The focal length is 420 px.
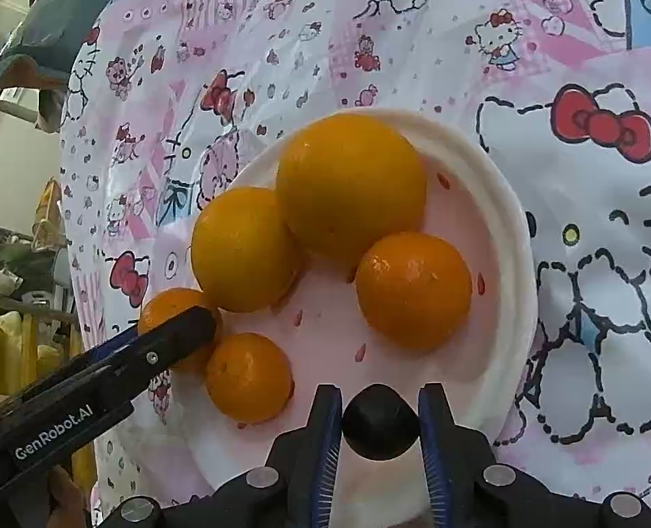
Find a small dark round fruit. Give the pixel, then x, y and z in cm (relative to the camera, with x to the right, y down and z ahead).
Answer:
(380, 423), at (1.4, 4.4, 10.9)

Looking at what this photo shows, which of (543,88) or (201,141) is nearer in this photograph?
(543,88)

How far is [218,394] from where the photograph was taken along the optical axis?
18.9 centimetres

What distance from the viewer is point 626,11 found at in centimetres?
12.2

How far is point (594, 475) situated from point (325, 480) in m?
0.086

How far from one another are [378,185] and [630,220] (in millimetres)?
90

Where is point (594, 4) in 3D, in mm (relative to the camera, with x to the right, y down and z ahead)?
(115, -121, 134)

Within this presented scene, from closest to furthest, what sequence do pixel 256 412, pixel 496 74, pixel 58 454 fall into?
1. pixel 58 454
2. pixel 496 74
3. pixel 256 412

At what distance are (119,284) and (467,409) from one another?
0.279 m

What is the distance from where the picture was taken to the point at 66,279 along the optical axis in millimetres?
1704

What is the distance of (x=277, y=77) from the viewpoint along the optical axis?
25.3 cm

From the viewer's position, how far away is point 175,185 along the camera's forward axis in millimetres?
302

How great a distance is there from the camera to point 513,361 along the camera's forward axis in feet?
0.385

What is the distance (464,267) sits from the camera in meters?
0.142

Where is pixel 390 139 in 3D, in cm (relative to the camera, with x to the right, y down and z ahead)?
(2.4, -4.8, 15.5)

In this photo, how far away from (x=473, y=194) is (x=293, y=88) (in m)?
0.140

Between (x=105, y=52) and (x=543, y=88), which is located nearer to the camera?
(x=543, y=88)

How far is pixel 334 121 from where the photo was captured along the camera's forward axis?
161 mm
